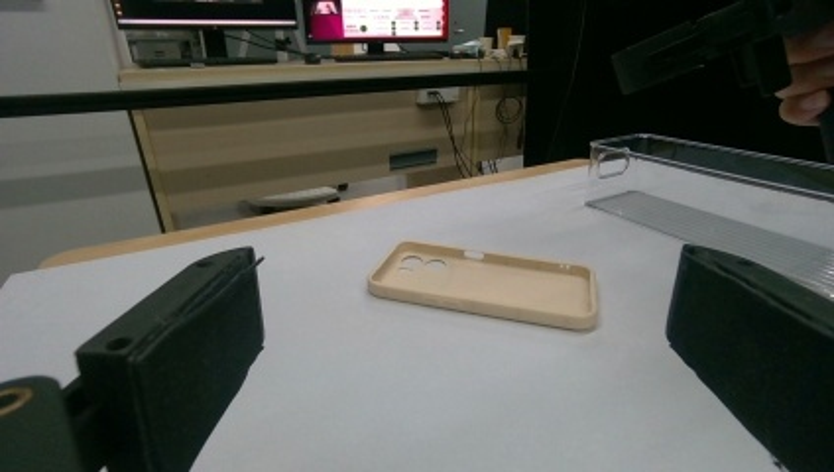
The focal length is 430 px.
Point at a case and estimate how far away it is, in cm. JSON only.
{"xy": [484, 284], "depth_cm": 34.2}
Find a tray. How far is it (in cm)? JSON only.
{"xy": [709, 197], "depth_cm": 41.7}
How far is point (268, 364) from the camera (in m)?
0.258
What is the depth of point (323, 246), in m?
0.413
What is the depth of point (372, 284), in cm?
32.7
